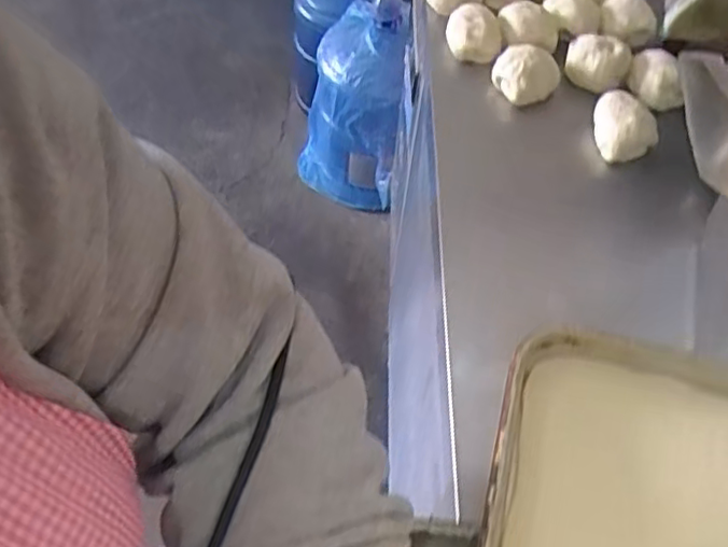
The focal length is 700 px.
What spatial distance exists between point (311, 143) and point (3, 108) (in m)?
1.489

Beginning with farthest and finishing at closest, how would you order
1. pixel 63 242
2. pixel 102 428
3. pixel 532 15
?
pixel 532 15, pixel 102 428, pixel 63 242

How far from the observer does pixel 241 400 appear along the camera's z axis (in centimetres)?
28.2

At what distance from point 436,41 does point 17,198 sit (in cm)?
71.7

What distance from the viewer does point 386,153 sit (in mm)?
1474

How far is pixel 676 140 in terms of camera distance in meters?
0.695

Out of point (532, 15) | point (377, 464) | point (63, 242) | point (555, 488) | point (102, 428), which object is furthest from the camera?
point (532, 15)

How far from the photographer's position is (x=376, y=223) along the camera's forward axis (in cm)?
168.2

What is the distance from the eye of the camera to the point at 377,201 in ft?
5.304

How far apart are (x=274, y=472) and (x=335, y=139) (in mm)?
1345

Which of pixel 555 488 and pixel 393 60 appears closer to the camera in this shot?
pixel 555 488

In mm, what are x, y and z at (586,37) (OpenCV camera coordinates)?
(251, -267, 786)

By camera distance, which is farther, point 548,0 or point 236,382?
point 548,0

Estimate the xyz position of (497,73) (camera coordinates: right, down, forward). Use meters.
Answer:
(0.146, -0.219, 0.763)

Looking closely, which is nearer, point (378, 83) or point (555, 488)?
point (555, 488)

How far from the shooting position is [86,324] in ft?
0.753

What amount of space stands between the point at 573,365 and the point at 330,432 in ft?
0.689

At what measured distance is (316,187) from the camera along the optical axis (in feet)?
5.755

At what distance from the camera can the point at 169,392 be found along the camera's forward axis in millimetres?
270

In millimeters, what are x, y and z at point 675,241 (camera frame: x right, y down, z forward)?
(327, -33, 730)

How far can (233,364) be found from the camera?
0.908 feet

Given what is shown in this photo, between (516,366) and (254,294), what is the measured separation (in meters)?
0.205

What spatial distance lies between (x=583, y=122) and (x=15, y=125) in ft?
2.102
